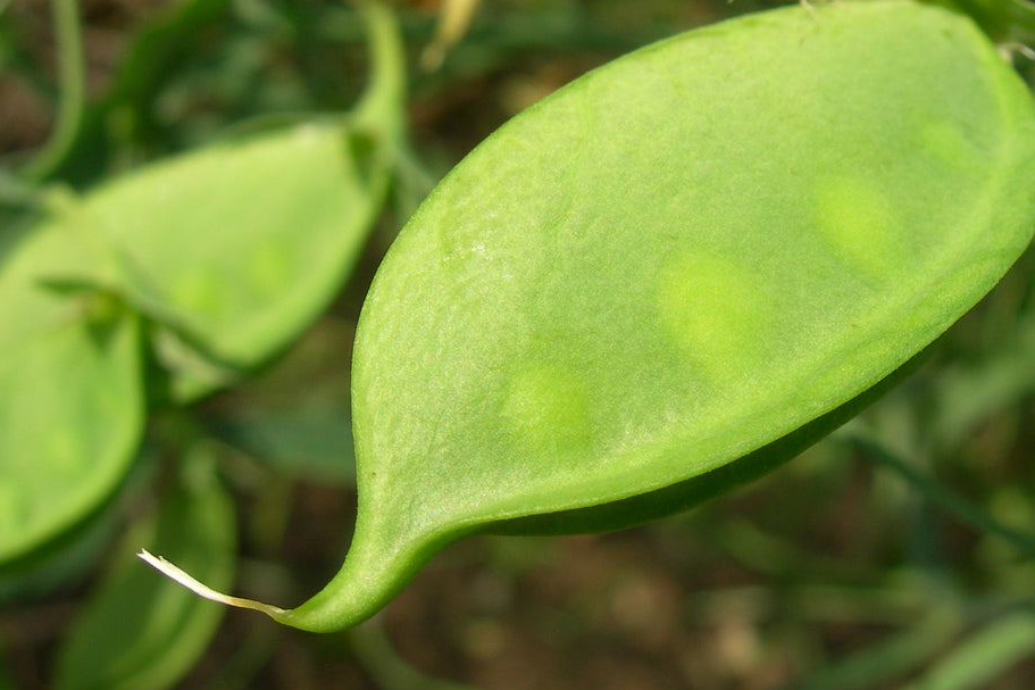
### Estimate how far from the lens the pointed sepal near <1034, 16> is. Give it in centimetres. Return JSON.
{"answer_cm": 6.5}

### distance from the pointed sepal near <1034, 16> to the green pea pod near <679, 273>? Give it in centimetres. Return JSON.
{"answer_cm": 1.9}

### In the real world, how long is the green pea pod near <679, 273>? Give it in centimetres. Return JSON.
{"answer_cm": 3.4}

